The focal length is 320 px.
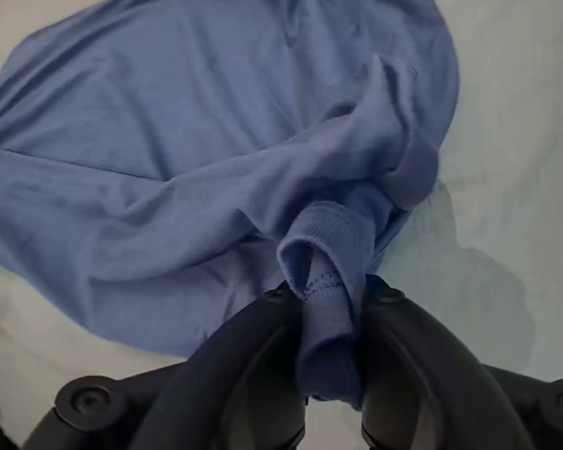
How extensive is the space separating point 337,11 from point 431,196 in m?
0.158

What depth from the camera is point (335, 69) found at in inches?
7.44

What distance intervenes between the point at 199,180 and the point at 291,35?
5.22 inches

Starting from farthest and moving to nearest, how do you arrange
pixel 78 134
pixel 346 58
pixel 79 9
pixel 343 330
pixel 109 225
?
pixel 79 9 → pixel 78 134 → pixel 109 225 → pixel 346 58 → pixel 343 330

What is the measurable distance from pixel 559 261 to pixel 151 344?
265 millimetres

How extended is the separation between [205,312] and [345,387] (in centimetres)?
11.4

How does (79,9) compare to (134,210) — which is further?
(79,9)

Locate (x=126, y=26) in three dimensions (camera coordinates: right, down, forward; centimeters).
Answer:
(-19.2, -21.3, 28.9)

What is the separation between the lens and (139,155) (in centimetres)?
23.2

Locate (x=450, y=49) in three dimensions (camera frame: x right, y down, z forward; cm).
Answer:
(12.1, -12.4, 17.8)

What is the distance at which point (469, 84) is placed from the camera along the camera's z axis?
178 mm

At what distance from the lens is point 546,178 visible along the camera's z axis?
153mm

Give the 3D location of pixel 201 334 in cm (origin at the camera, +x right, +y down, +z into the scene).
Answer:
(-4.9, 6.8, 18.7)

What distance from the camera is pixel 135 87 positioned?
0.253m

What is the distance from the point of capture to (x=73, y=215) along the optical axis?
0.228m

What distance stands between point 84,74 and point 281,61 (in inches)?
9.10

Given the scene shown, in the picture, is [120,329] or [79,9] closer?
[120,329]

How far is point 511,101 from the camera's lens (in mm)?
167

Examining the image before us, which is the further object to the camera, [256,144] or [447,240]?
[256,144]

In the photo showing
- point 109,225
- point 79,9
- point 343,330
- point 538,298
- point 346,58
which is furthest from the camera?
point 79,9

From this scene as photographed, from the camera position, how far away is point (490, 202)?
16.3 cm

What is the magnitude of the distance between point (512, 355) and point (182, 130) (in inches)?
10.68

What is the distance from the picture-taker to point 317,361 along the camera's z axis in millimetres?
93
